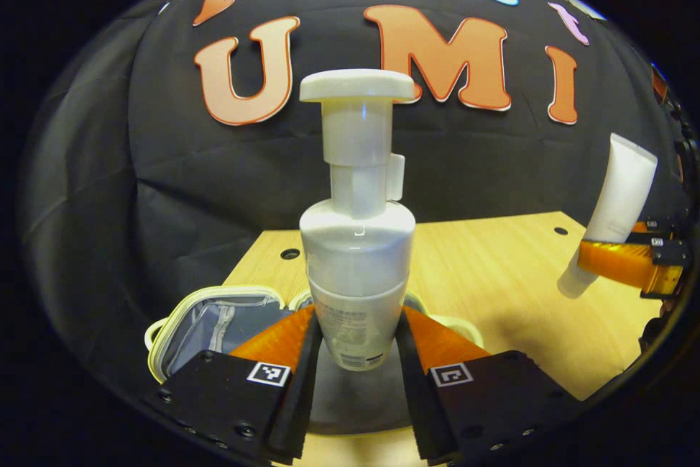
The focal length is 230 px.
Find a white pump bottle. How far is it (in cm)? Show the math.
Position in the image: (358, 224)
Edges: (300, 219), (414, 219)
Size in the image = 414 - 300 = 114 px
Actual size ≈ 4.5 cm
Distance from the camera = focal length × actual size / size in the image = 230 × 4.5 / 114 = 9.1 cm
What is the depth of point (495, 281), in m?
0.448
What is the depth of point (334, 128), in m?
0.073
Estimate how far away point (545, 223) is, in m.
0.626
